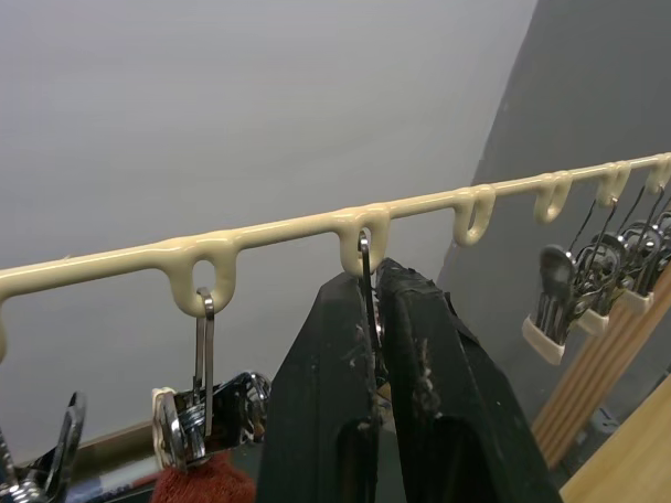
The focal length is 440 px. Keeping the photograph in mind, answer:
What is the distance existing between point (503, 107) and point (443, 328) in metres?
0.950

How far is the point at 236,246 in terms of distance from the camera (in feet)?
0.317

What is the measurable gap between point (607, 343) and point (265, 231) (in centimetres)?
49.3

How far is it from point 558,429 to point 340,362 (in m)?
0.580

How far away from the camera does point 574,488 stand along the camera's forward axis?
1.085 feet

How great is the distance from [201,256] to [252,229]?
0.49 inches

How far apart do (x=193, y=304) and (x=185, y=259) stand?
0.48 inches

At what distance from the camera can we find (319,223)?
101mm

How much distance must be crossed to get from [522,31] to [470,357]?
3.384 ft

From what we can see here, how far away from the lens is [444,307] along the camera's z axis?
0.077 metres

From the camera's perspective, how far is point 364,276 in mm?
99

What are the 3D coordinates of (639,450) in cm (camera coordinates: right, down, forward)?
(26.1, 17.1, 37.3)

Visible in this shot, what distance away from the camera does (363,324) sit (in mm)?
74

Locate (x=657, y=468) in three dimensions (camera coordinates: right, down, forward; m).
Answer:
(0.266, 0.179, 0.359)

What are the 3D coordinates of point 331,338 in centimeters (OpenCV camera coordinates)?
(-0.1, 1.4, 7.1)

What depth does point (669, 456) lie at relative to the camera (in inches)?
14.69

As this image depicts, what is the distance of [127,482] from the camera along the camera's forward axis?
0.853m

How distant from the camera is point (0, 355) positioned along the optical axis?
9.0 cm
